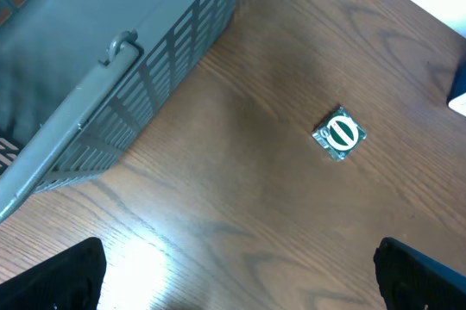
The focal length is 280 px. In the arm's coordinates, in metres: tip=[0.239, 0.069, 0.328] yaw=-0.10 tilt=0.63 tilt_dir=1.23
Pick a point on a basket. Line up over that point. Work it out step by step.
Basket: at (40, 145)
Where the gripper would land: (197, 209)
Error right in the image ~ -0.100 m
Error up in the image ~ 0.047 m
Image right, in the arm's axes = (cos(yaw), sin(yaw)) = (cos(-0.10), sin(-0.10)) = (0.995, -0.100)
Image up, in the arm's axes = (-sin(yaw), cos(yaw)) = (0.100, 0.995)
Move = error right * image right + error up * image up = -0.100 * (0.995, -0.100) + 0.047 * (0.100, 0.995) = (-0.095, 0.057) m
Goal = tip + move = (0.239, 0.069) + (-0.095, 0.057) = (0.144, 0.126) m
Distance to move = sqrt((-0.095)**2 + 0.057**2) = 0.111 m
Already lined up (within 0.02 m)? 0.111 >= 0.02, so no
